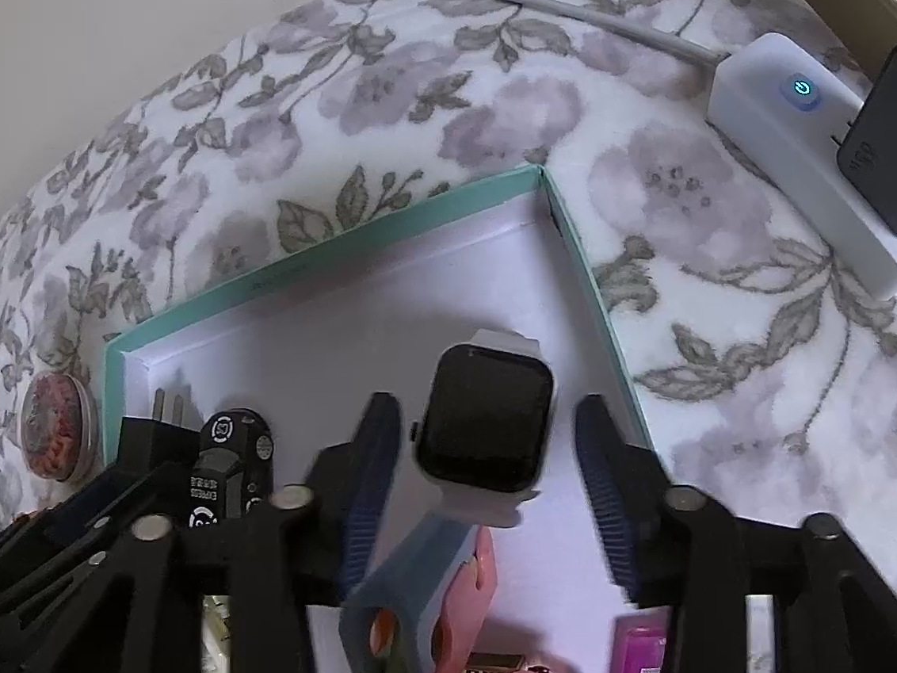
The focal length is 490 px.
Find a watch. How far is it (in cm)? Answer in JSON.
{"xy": [480, 439], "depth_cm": 12.1}
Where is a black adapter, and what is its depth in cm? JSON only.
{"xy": [890, 156], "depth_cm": 11.0}
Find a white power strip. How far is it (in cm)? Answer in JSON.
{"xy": [775, 103], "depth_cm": 15.6}
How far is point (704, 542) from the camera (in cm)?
6.0
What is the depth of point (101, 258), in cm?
26.7
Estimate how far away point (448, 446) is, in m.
0.120
